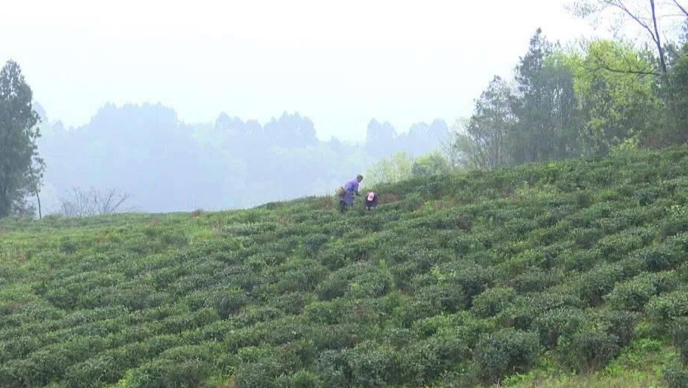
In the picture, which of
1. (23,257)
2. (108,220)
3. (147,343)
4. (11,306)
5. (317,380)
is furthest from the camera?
(108,220)

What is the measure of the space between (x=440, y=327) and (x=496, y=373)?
2.20 m

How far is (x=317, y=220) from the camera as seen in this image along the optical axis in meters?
25.2

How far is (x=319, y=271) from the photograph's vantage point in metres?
17.8

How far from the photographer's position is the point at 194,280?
18294mm

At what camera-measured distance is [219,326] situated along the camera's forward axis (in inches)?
561

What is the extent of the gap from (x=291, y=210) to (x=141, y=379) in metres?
17.6

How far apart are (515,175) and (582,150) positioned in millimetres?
32025

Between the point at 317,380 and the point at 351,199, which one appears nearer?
the point at 317,380

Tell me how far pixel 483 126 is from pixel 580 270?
5427 centimetres

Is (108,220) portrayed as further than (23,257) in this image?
Yes

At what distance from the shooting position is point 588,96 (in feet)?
174

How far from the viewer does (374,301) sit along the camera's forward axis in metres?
14.4

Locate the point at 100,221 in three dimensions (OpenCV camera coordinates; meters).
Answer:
(-17.10, 1.94, 37.66)

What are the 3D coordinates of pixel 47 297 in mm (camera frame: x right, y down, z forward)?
(-9922, 3477, 17868)

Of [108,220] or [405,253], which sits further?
[108,220]

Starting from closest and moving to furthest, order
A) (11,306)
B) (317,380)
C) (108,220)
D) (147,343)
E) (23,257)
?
(317,380)
(147,343)
(11,306)
(23,257)
(108,220)

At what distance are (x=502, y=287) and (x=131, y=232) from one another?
1923 cm

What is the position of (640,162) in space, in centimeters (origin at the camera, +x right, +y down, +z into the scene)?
(1284, -135, 2394)

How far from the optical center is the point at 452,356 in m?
10.9

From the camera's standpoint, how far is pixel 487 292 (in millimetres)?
13586

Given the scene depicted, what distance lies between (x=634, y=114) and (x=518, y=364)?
3679 cm

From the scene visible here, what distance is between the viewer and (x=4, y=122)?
170 ft
